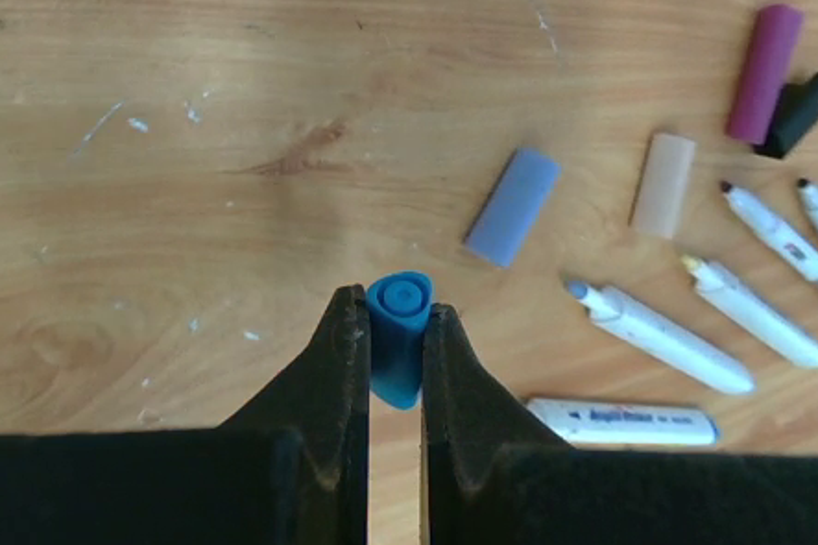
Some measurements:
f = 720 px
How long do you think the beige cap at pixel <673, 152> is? roughly 1.2 inches
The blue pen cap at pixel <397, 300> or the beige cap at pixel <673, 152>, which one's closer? the blue pen cap
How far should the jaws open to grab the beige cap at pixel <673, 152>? roughly 0.5 inches
